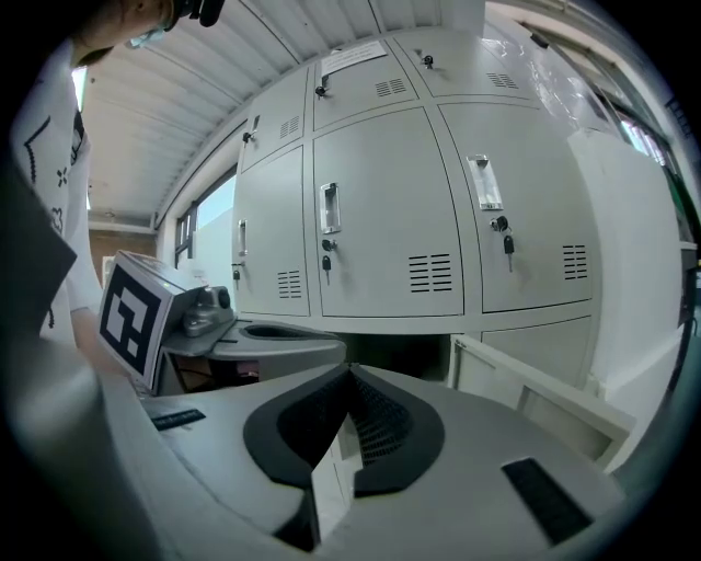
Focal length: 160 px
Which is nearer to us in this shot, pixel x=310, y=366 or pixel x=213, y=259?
pixel x=310, y=366

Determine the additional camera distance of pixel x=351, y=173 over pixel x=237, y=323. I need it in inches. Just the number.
6.3

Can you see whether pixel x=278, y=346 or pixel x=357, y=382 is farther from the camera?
pixel x=278, y=346

